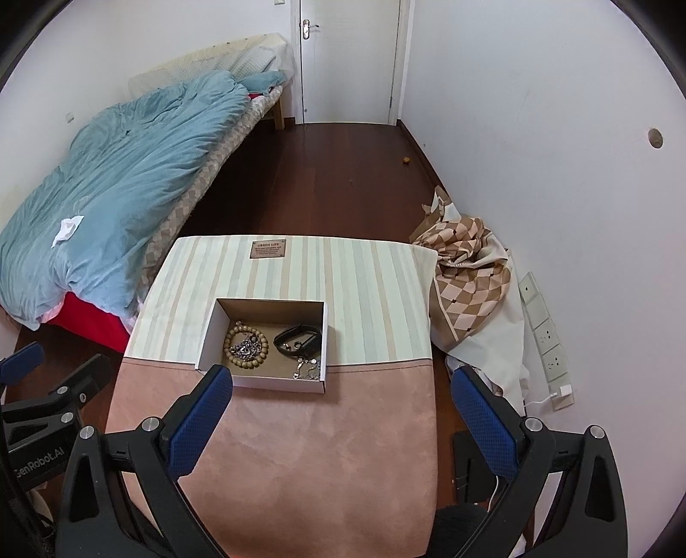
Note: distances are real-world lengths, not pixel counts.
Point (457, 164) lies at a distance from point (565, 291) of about 909 mm.
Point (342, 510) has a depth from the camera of 273 mm.
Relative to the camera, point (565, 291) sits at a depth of 536 mm.
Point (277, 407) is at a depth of 360 mm.
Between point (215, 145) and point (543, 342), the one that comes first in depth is point (543, 342).
